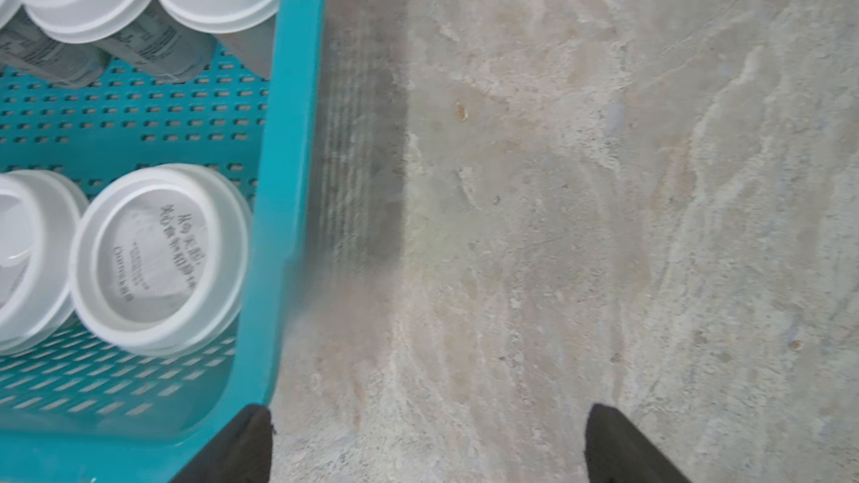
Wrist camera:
Gripper-to-basket near (305, 57) alignment offset, please. (Unit: cm)
Move 4 centimeters left and 6 centimeters up.

Distance from the jaw tips to the basket near (305, 57) along the approach axis? (Unit: cm)
8 centimeters ahead.

